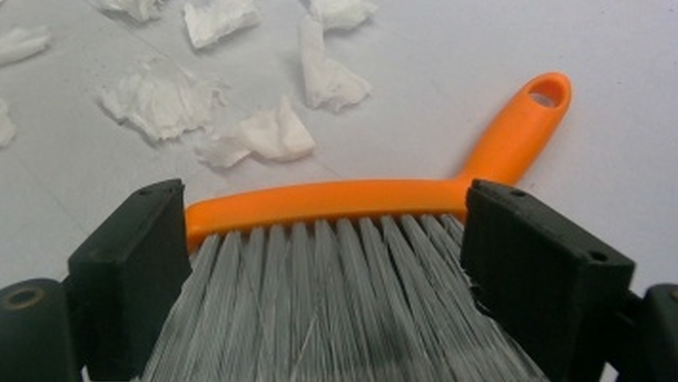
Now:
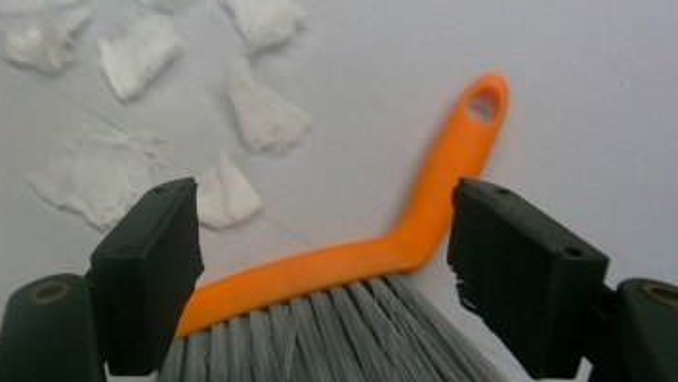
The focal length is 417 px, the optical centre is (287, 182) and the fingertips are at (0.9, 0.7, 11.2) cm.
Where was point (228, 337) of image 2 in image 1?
[266, 243]
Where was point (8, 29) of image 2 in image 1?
out of view
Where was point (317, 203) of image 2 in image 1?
[370, 156]
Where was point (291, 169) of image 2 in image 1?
[346, 125]
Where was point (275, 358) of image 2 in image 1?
[315, 271]
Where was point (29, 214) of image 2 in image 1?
[89, 123]
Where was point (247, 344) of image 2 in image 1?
[286, 253]
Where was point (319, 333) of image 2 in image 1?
[364, 256]
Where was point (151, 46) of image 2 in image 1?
[231, 13]
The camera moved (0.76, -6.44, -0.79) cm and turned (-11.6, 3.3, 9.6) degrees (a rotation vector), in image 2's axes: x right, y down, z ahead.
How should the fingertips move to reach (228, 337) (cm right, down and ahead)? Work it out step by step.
Match in image 1: (266, 243)
Lens distortion: small
With the camera's turn undone = (266, 243) rotated by (11.6, -3.3, -9.6) degrees = (246, 163)
Disparity in y = 163 − 337 = -174 px
Pixels from centre = 163 − 182 = -19 px
Depth = (focal length × move down − pixels from centre × move ahead) ÷ disparity = (417 × (-6.44) − (-19) × (-0.79)) ÷ (-174) = (-2685.48 − 15.01) ÷ (-174) = -2700.49 ÷ (-174) = 15.5 cm
Right of the camera = (x − centre x) × depth ÷ focal length = (228 − 287) × 15.5 ÷ 417 = -2.2 cm
Down from the camera = (y − centre y) × depth ÷ focal length = (337 − 182) × 15.5 ÷ 417 = 5.8 cm
From the fingertips = (right, down, depth) − fingertips = (-2.2, 5.8, 15.5) − (0.9, 0.7, 11.2) = (-3.1, 5.1, 4.3) cm
Is that point where the fingertips would close? no
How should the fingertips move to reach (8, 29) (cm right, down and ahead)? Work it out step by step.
Match in image 1: out of view, so can't triangulate
Estimated depth ≈ 24.0 cm
Right of the camera ≈ -16.3 cm
Down from the camera ≈ -8.9 cm
From the fingertips = (right, down, depth) − fingertips = (-16.3, -8.9, 24.0) − (0.9, 0.7, 11.2) = (-17.2, -9.6, 12.8) cm
Is that point where the fingertips would close? no
